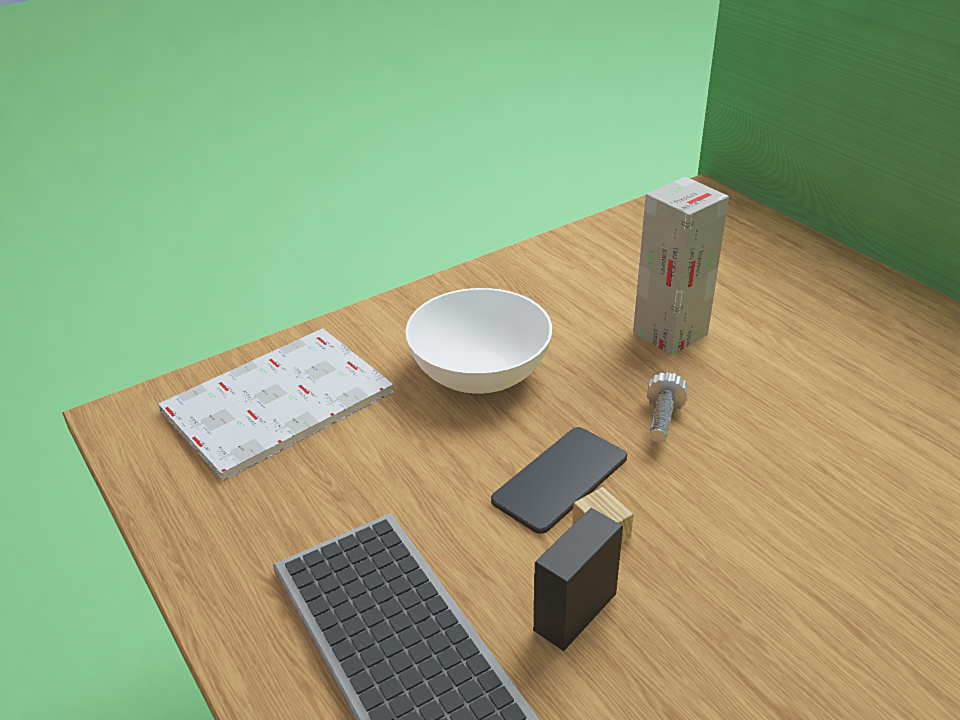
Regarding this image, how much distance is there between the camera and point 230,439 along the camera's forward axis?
3.524ft

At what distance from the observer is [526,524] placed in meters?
0.971

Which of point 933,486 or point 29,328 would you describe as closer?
point 933,486

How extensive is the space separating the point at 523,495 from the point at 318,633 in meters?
0.262

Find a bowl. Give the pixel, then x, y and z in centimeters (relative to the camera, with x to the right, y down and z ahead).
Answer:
(479, 339), at (-0.1, -2.7, 122.2)

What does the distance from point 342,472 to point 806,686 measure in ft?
1.697

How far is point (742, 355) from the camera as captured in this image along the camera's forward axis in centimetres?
119.9

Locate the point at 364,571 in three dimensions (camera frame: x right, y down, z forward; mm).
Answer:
(-112, 205, 911)

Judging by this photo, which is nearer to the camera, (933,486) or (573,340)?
(933,486)

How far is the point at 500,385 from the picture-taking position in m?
1.101

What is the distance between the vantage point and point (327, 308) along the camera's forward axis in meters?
2.420

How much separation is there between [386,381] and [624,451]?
30.4 cm

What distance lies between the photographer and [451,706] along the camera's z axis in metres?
0.794

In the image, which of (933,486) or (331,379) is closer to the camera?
(933,486)

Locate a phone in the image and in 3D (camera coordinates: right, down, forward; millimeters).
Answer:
(558, 479), at (85, 129, 1018)

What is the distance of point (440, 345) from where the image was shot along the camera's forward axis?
1204 mm

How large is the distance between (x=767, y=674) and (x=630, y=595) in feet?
0.462

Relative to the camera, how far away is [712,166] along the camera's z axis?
158.3 centimetres

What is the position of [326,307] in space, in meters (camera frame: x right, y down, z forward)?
(-0.395, -0.135, 2.424)
